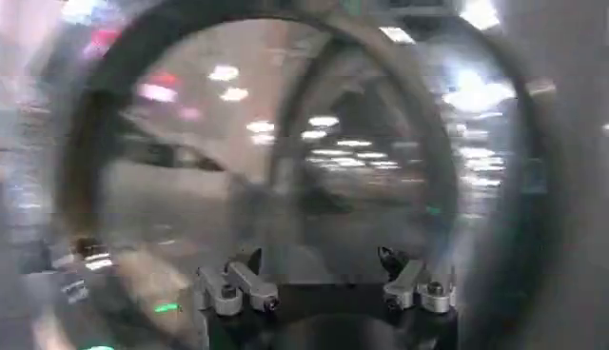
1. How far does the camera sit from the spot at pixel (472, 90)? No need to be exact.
17 centimetres
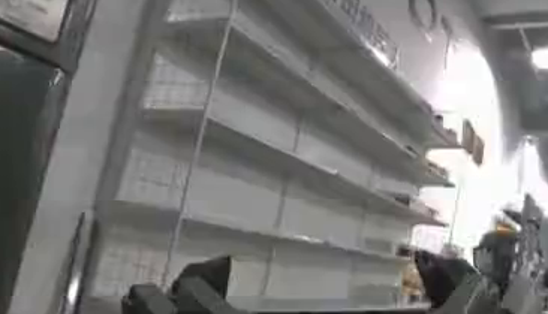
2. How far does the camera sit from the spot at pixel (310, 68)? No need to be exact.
202 centimetres
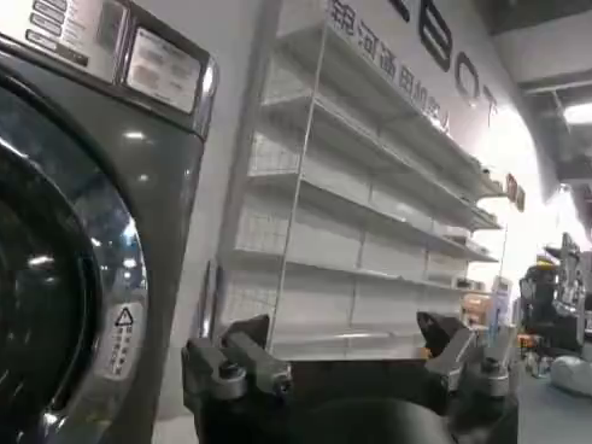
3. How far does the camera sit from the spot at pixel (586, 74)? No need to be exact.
288 centimetres
